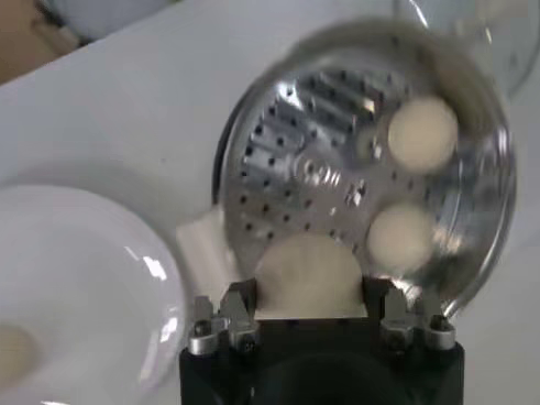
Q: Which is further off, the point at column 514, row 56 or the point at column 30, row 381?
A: the point at column 514, row 56
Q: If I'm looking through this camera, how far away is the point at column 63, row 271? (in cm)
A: 47.4 cm
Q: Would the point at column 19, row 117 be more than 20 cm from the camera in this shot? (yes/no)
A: yes
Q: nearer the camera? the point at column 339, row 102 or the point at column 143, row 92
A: the point at column 339, row 102
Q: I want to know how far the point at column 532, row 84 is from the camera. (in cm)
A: 58.5 cm
